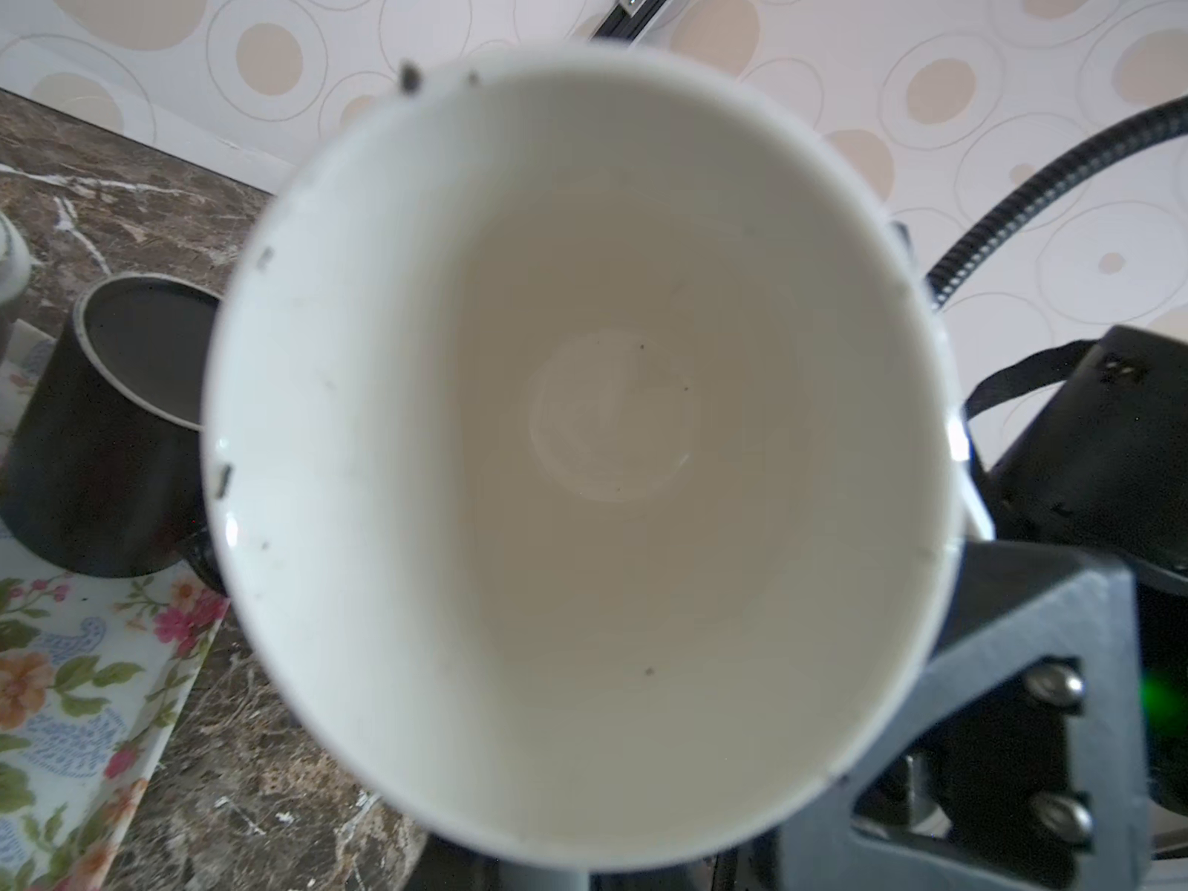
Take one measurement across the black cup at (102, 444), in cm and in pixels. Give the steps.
Real size ~ 11.7 cm
Edges: (95, 576), (113, 276)
Size in the image = sqrt((113 - 95)**2 + (576 - 276)**2) = 301 px
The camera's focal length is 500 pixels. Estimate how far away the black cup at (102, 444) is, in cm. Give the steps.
Distance from the camera = focal length * real size / size in the image = 500 * 11.7 / 301 = 19.4 cm
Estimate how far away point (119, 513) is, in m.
0.195
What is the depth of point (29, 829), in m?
0.163
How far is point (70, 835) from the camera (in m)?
0.169
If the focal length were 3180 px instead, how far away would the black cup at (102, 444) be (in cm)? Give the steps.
Distance from the camera = focal length * real size / size in the image = 3180 * 11.7 / 301 = 123.6 cm
